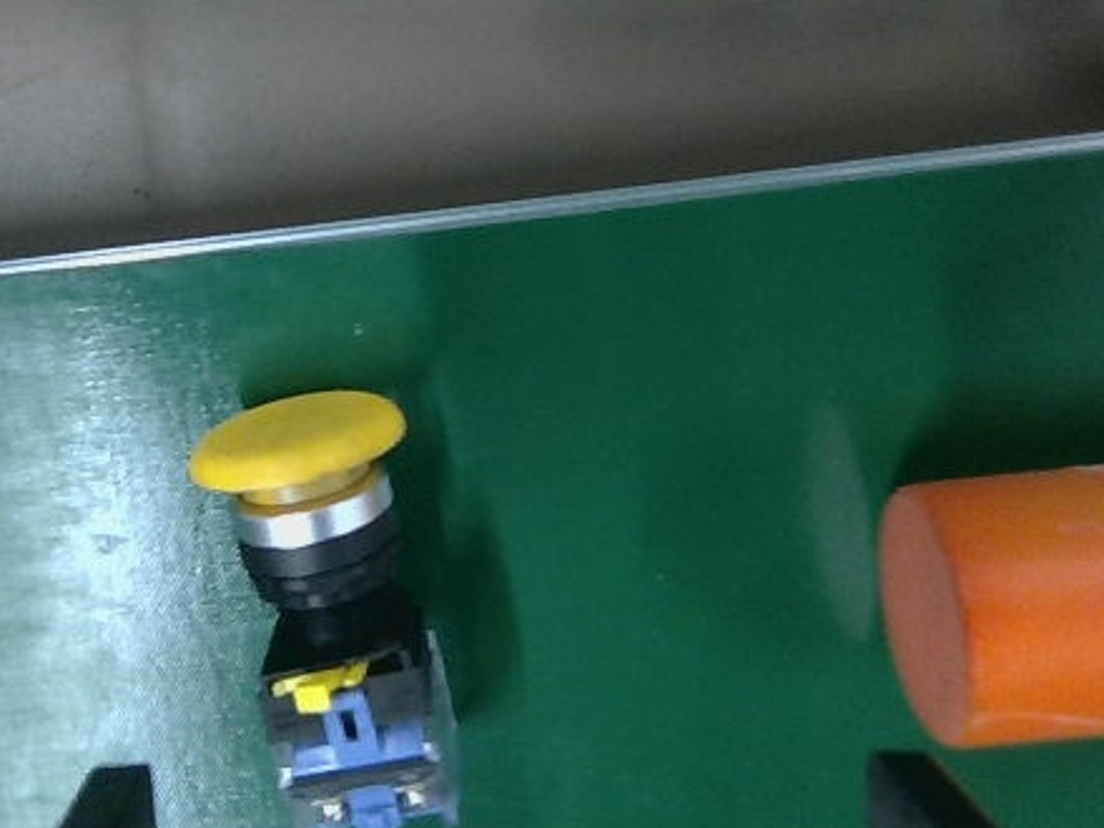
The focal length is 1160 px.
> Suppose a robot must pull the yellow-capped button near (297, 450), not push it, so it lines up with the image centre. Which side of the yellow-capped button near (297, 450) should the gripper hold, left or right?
Right
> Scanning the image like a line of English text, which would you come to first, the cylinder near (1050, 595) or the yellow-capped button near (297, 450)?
The yellow-capped button
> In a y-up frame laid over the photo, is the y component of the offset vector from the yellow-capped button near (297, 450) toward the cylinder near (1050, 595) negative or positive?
Negative
